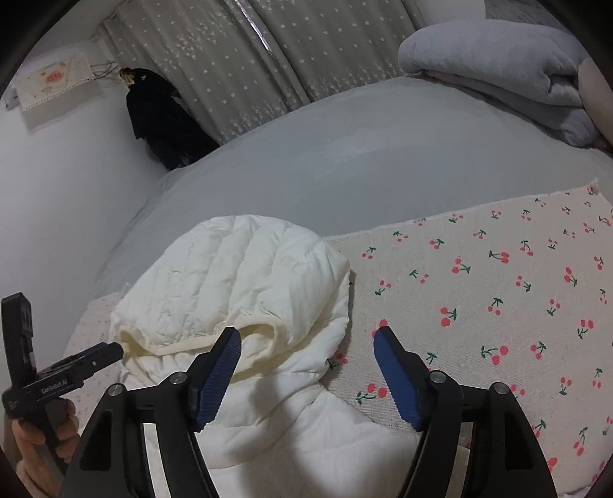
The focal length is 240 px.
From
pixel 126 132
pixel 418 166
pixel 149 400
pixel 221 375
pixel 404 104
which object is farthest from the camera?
pixel 126 132

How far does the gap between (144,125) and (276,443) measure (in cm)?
204.2

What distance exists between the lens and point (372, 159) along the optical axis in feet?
0.90

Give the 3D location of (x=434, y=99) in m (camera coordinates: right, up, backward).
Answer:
(0.271, 0.352, -0.351)

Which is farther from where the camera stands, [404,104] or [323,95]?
[323,95]

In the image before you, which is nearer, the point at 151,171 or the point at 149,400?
the point at 149,400

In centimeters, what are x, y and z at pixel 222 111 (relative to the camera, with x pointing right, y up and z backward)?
(-65.2, 119.6, -145.7)

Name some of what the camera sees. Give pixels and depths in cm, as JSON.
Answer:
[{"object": "cherry-print cloth", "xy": [497, 288], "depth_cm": 10.6}]

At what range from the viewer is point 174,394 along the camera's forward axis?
0.201 ft

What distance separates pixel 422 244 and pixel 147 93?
2053 mm

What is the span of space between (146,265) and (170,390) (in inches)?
17.15

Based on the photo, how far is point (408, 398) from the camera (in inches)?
2.65

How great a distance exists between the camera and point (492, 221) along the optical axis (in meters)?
0.14

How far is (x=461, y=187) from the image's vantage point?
17.5 centimetres

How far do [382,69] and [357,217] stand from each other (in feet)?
5.38

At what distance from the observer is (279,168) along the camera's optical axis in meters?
0.39

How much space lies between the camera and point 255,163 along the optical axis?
1.547 ft

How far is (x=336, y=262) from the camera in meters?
0.16
